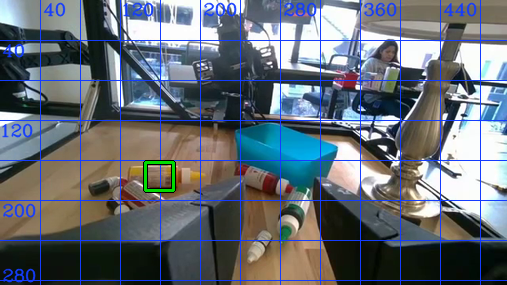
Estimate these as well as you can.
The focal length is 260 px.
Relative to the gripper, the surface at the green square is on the left.
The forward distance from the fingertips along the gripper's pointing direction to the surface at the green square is 28 cm.
